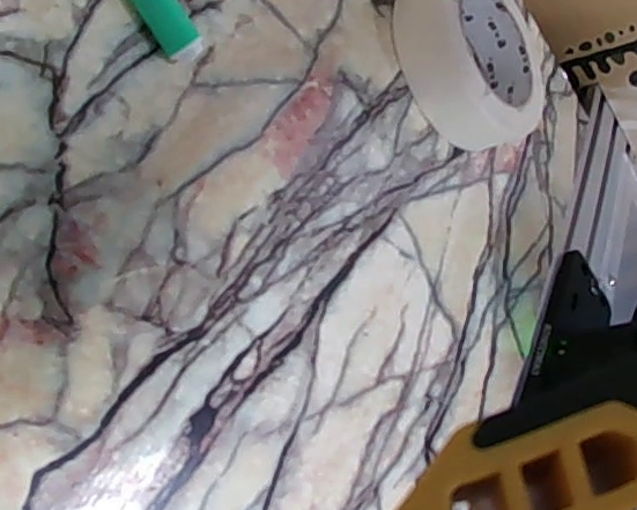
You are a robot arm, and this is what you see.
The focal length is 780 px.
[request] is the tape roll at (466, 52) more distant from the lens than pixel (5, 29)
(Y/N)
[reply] Y
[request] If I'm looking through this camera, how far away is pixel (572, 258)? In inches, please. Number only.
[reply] 20.8
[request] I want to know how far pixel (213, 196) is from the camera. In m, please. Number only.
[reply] 0.309
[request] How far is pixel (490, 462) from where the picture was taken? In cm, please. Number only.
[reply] 12.6
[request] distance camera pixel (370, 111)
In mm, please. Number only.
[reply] 397
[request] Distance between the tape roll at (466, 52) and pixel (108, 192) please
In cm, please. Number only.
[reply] 23.0
